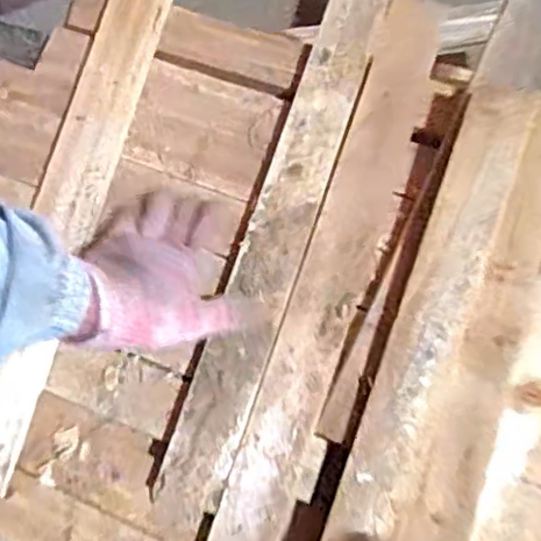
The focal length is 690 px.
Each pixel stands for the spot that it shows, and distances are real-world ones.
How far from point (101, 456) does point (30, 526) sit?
75 millimetres

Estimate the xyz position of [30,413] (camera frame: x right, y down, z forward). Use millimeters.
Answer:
(-194, 116, 552)

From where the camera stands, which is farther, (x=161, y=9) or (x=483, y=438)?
(x=161, y=9)

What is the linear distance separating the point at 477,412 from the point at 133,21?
1.470 feet

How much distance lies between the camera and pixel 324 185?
58.6cm

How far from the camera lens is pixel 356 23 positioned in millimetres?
617

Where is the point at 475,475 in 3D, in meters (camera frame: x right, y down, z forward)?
(0.152, 0.152, 0.516)

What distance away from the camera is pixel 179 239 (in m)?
0.517

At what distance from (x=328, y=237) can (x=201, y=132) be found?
0.510 feet

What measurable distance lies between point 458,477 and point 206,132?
14.12 inches

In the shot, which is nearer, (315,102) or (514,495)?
(514,495)

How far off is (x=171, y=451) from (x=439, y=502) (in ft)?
0.671

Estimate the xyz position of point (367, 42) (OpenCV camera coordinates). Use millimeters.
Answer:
(86, -203, 614)

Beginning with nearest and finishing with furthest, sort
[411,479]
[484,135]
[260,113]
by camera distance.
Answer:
[411,479]
[484,135]
[260,113]

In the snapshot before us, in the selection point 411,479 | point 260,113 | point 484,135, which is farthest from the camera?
point 260,113

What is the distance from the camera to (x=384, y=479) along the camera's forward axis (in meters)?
0.510

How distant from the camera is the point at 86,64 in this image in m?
0.618

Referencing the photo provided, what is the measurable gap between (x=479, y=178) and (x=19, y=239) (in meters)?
0.360

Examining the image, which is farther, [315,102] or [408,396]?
[315,102]

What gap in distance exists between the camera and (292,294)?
56.1 cm

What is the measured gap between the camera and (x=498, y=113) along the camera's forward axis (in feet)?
1.854

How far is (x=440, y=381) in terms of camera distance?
52.1 cm

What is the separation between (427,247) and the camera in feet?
1.779
